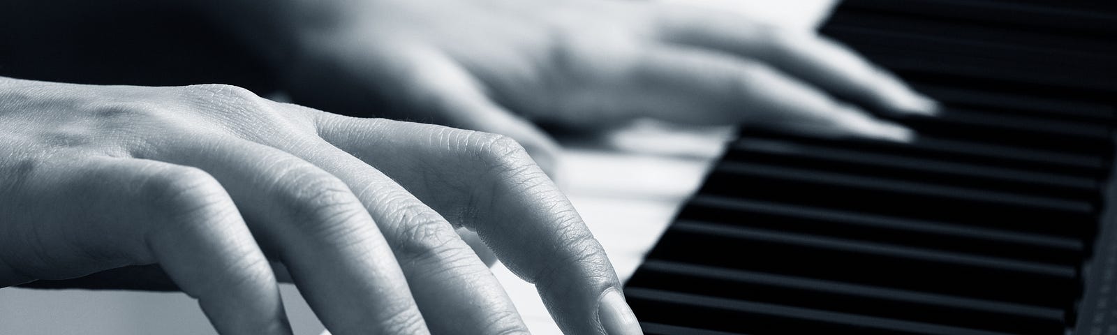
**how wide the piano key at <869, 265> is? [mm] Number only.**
9

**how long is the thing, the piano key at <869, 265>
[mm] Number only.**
90

